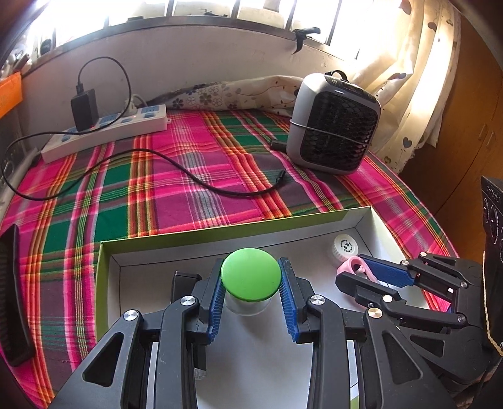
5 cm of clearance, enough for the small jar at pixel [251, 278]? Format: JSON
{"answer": true}

